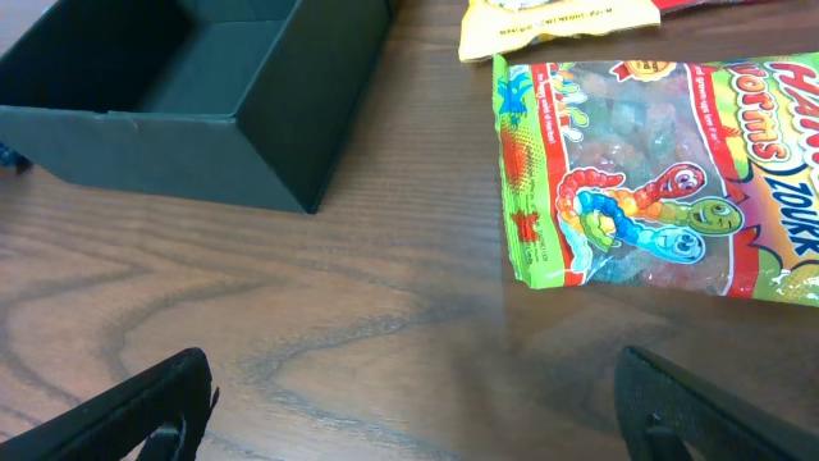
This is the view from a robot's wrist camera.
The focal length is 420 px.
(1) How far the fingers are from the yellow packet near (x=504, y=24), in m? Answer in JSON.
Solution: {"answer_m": 0.240}
